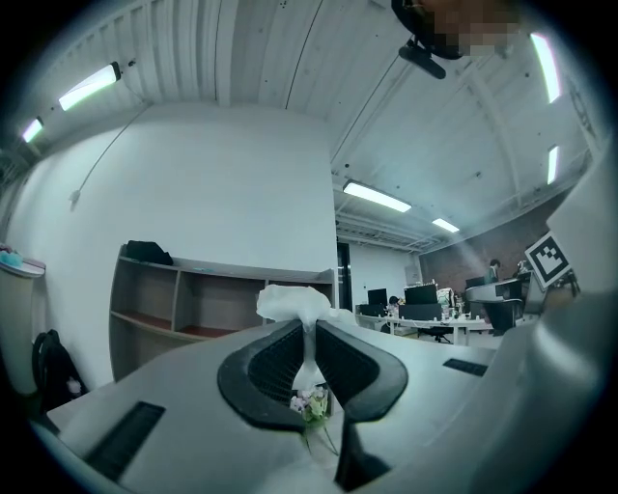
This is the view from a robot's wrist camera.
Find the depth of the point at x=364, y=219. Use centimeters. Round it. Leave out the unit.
284

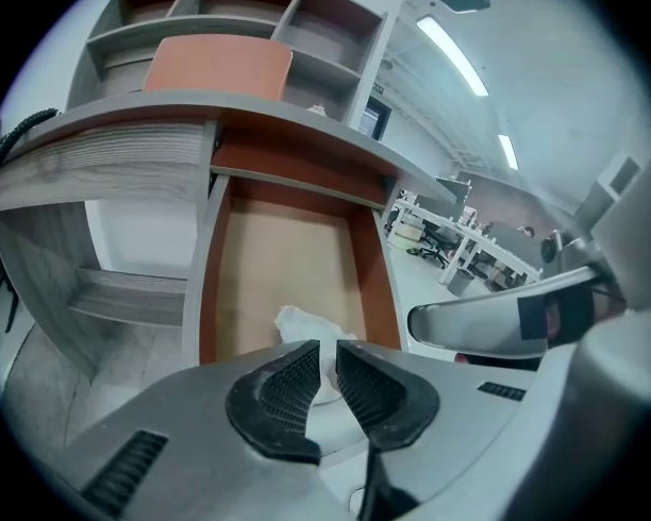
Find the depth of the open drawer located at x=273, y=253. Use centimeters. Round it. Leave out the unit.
18

